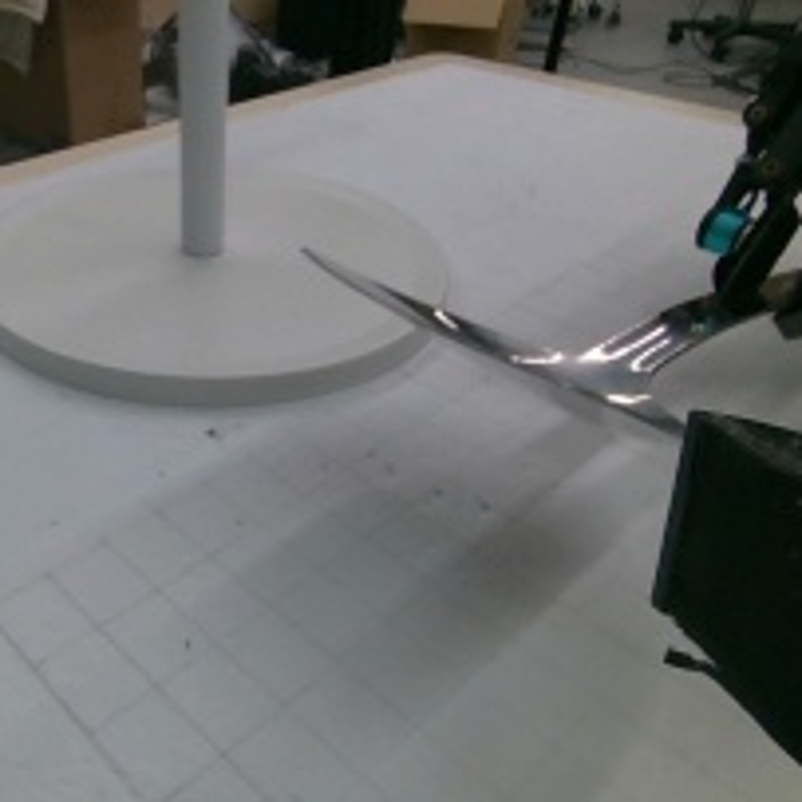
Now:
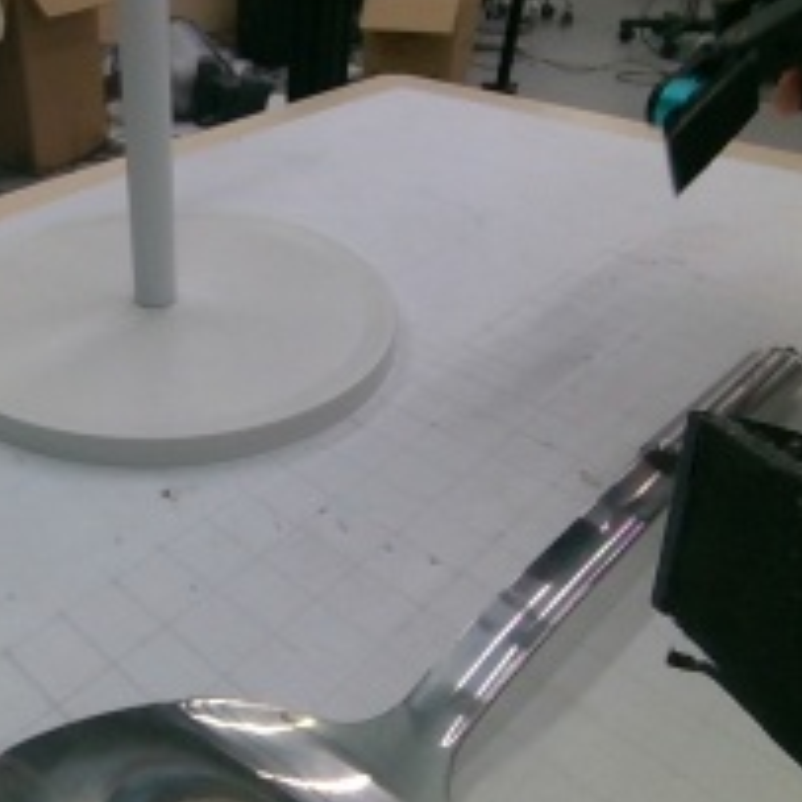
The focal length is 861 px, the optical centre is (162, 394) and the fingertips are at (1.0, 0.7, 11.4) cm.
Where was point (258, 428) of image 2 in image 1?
[306, 373]
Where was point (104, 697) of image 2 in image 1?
[147, 621]
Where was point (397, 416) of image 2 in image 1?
[447, 368]
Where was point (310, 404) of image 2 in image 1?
[359, 352]
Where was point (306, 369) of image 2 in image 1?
[355, 319]
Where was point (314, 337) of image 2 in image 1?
[363, 290]
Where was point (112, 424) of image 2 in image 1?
[158, 363]
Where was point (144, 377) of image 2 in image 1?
[189, 321]
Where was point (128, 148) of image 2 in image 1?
[179, 108]
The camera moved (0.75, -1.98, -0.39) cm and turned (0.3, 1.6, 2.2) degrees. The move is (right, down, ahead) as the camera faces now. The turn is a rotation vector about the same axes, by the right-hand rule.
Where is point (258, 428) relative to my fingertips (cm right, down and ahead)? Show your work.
Match in image 1: (306, 373)
Lens distortion: small
With the camera's turn undone = (306, 373) rotated by (-0.3, -1.6, -2.2) degrees = (281, 373)
Parallax in y = 373 - 428 = -55 px
Pixels from centre = 373 - 394 = -21 px
Depth = (focal length * move down - pixels from centre * move ahead) / parallax = (861 * (-1.98) - (-21) * (-0.39)) / (-55) = (-1704.78 - 8.19) / (-55) = -1712.97 / (-55) = 31.1 cm
Right of the camera = (x - centre x) * depth / focal length = (258 - 162) * 31.1 / 861 = 3.5 cm
Down from the camera = (y - centre y) * depth / focal length = (428 - 394) * 31.1 / 861 = 1.2 cm
Offset = (right, down, depth) - fingertips = (3.5, 1.2, 31.1) - (1.0, 0.7, 11.4) = (2.5, 0.5, 19.7) cm
Would the fingertips close on that exact spot? no
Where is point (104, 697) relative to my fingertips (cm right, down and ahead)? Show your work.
Match in image 1: (147, 621)
Lens distortion: small
With the camera's turn undone = (147, 621) rotated by (-0.3, -1.6, -2.2) degrees = (132, 627)
Parallax in y = 627 - 697 = -70 px
Pixels from centre = 627 - 394 = 233 px
Depth = (focal length * move down - pixels from centre * move ahead) / parallax = (861 * (-1.98) - 233 * (-0.39)) / (-70) = (-1704.78 - (-90.87)) / (-70) = -1613.91 / (-70) = 23.1 cm
Right of the camera = (x - centre x) * depth / focal length = (104 - 162) * 23.1 / 861 = -1.6 cm
Down from the camera = (y - centre y) * depth / focal length = (697 - 394) * 23.1 / 861 = 8.1 cm
Offset = (right, down, depth) - fingertips = (-1.6, 8.1, 23.1) - (1.0, 0.7, 11.4) = (-2.6, 7.4, 11.7) cm
Would the fingertips close on that exact spot? no
